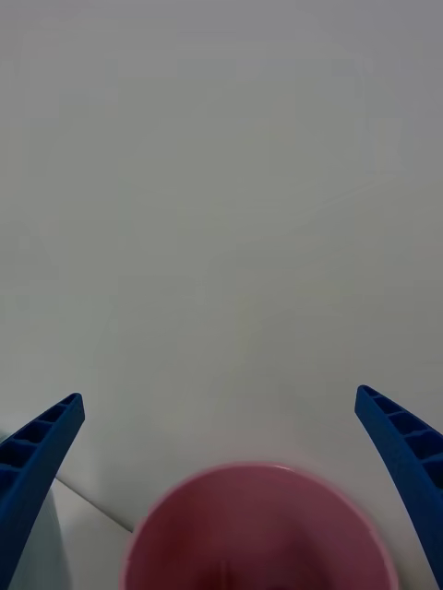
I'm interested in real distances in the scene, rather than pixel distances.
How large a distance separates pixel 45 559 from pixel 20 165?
38.7 cm

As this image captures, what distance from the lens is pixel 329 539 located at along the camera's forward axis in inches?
10.71

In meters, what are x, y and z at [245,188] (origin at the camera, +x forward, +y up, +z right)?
(0.257, 0.077, 0.019)

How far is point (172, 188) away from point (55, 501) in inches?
20.52

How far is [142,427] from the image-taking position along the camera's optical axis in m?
0.416

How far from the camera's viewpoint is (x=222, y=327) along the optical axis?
304 millimetres

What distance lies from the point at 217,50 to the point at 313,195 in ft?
0.390

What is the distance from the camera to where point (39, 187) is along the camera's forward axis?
15.51 inches

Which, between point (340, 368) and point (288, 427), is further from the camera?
point (288, 427)

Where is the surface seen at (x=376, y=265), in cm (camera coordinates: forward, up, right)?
(22.2, 2.0, 9.7)

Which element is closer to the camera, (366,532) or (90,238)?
(366,532)

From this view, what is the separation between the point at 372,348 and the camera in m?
0.237

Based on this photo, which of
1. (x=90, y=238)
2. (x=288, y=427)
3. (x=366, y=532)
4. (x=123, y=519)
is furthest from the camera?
(x=123, y=519)

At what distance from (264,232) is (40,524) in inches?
11.44

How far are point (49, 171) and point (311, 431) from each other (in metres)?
0.357

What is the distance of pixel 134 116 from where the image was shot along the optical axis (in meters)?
0.295

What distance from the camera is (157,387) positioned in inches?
14.86

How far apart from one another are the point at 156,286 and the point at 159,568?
0.220m

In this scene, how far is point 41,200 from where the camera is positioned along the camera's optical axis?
39.8 cm

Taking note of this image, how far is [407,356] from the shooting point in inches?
8.90

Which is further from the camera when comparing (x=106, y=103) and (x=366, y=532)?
(x=106, y=103)

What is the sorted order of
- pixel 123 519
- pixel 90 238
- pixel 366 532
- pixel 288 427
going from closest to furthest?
pixel 366 532, pixel 288 427, pixel 90 238, pixel 123 519

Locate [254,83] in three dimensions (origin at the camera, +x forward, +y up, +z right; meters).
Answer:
(0.233, 0.139, 0.024)
